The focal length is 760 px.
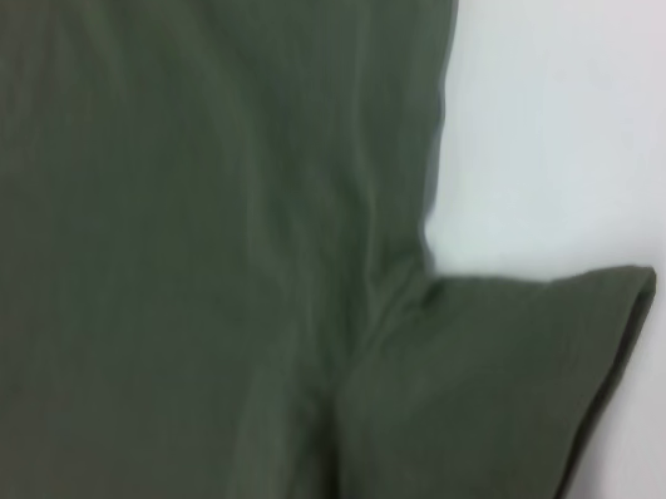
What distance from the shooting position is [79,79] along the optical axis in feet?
1.220

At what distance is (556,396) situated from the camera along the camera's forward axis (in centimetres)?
25.8

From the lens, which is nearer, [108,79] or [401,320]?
[401,320]

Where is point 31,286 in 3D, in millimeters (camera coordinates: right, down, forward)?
(-140, 17, 354)

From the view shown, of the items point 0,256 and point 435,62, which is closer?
point 435,62

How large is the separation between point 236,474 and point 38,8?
0.263m

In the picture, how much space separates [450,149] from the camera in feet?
0.964

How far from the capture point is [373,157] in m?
0.298

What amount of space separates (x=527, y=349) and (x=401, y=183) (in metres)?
0.078

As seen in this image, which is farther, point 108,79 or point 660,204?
point 108,79

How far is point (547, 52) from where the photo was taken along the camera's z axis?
0.945 feet

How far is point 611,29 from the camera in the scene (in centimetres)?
28.1

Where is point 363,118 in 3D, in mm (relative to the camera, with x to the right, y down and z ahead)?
(12, -53, 303)

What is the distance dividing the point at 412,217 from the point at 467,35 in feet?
0.251

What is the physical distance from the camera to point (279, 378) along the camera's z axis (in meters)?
0.293

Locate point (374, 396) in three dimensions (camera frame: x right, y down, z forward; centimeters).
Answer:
(1.5, 5.3, 27.5)

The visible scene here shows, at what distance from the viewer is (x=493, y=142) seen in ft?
0.946

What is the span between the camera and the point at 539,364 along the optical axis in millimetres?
261

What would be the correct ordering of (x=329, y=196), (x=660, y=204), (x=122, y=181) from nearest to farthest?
1. (x=660, y=204)
2. (x=329, y=196)
3. (x=122, y=181)

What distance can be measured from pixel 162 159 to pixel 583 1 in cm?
18.6

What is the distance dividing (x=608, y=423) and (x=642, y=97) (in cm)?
11.4

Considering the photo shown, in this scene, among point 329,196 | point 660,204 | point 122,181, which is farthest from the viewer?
point 122,181

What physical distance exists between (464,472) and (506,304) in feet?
0.195
